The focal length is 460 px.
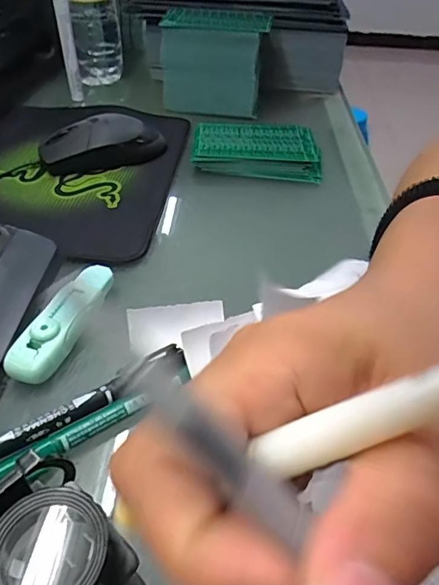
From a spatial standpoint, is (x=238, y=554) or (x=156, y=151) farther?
(x=156, y=151)

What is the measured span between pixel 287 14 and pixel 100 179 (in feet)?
1.027

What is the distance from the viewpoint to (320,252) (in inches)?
15.10

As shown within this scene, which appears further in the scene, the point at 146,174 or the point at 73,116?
the point at 73,116

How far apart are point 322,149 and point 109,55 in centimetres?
33.6

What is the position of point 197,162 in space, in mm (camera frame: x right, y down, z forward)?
(-20, -120, 415)

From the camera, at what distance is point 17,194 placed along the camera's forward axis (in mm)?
382

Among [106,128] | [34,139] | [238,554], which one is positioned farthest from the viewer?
[34,139]

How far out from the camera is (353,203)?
39.9cm

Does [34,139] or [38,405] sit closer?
[38,405]

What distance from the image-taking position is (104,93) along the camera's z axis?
58.1 centimetres

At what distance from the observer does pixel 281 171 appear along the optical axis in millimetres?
414

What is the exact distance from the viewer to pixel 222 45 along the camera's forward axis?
1.539ft

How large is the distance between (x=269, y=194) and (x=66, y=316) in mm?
221

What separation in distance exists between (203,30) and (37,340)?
14.73 inches

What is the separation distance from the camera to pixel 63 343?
25.4cm

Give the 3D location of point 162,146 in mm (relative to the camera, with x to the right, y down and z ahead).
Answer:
(-56, -146, 450)

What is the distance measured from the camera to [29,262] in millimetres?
303

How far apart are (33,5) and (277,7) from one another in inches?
11.18

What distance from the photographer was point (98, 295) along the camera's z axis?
11.17 inches

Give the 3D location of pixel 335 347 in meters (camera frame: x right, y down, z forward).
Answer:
(0.028, 0.013, 0.109)

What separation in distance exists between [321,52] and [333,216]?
10.88 inches

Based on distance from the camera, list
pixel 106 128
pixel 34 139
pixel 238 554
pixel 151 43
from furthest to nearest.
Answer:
1. pixel 151 43
2. pixel 34 139
3. pixel 106 128
4. pixel 238 554
